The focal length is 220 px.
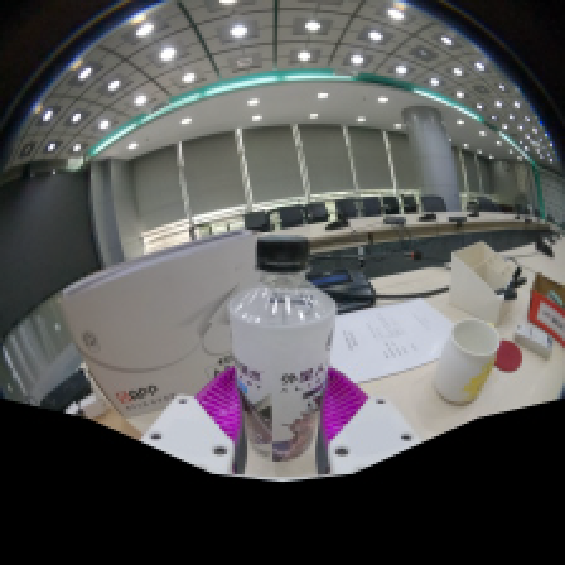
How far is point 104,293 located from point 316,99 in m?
4.534

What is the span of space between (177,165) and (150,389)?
5281mm

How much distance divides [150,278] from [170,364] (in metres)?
0.122

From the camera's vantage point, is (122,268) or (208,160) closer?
(122,268)

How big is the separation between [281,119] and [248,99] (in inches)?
58.46

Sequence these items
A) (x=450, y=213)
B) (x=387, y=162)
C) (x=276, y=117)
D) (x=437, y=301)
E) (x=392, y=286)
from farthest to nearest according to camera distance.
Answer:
(x=387, y=162)
(x=276, y=117)
(x=450, y=213)
(x=392, y=286)
(x=437, y=301)

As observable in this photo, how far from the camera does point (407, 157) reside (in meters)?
5.097

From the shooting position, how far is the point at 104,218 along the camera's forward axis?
3.151 meters

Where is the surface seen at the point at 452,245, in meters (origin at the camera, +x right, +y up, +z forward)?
(1.778, 0.372, 1.782)

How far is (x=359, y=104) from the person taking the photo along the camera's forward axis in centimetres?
318.3

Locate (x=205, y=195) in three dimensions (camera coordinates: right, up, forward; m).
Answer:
(-1.767, 1.937, 4.493)

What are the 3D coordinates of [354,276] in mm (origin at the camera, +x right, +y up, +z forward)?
(182, 13, 549)

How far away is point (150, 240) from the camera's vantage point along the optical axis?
4476 mm

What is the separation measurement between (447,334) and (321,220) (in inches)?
188.32

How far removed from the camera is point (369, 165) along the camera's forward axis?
16.494ft

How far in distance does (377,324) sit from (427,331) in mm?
107

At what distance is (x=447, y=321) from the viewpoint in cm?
34.6

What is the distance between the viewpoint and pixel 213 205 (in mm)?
4600

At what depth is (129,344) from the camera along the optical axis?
0.223m

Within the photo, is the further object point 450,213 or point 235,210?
point 235,210

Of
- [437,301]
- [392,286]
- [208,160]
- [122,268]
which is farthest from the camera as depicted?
[208,160]

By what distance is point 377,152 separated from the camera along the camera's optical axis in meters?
4.937

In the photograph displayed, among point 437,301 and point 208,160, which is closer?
point 437,301
